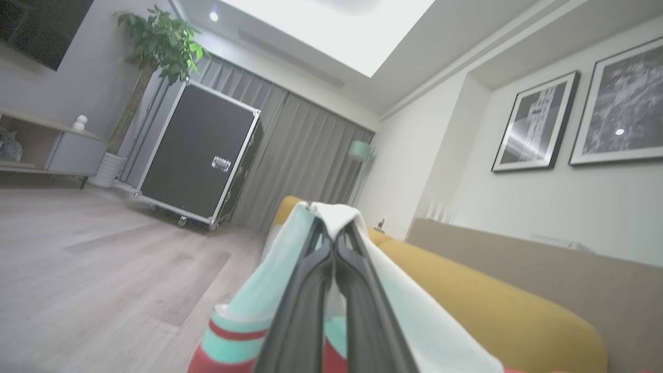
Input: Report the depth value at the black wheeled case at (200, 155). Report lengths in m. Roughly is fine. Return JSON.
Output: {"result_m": 2.33}
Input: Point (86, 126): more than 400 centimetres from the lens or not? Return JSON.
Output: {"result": false}
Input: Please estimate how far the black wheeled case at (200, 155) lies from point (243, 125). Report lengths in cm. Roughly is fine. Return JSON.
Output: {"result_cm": 48}
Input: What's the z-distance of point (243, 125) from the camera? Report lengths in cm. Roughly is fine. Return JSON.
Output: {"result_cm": 240}
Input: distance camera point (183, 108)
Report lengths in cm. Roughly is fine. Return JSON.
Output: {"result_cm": 228}
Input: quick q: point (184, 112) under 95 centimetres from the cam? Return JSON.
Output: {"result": false}
